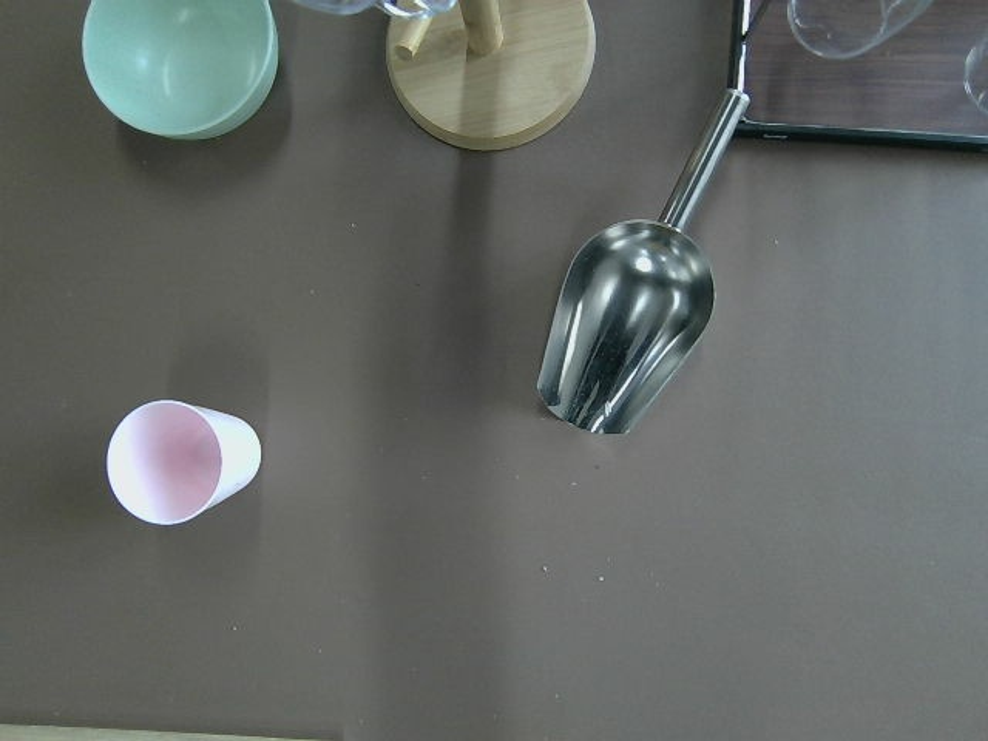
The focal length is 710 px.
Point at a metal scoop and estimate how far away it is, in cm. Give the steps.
Position in the image: (636, 300)
Endpoints: (573, 424), (739, 93)
Span in the image = √((739 - 573)² + (424 - 93)²) = 370 px
Physical span ≈ 23.7 cm
Distance = focal length × physical span / span in the image = 710 × 23.7 / 370 = 45.5 cm
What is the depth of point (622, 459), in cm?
49.9
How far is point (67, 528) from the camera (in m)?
0.531
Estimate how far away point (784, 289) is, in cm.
49.5
